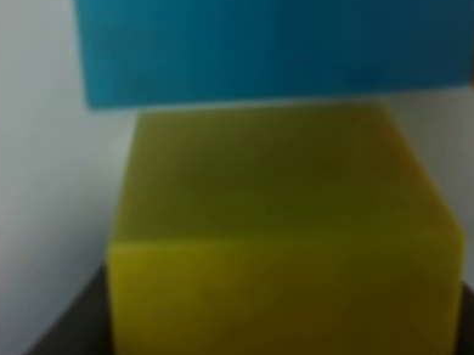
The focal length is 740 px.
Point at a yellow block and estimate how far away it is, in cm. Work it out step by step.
Pixel: (287, 253)
Endpoints: (109, 252), (462, 252)
Span in pixels = 462 - 109 = 353 px
Actual span ≈ 4.6 cm
Distance = focal length * actual span / span in pixels = 740 * 4.6 / 353 = 9.6 cm
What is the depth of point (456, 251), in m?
0.098
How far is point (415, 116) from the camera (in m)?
0.135
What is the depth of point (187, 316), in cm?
10.1
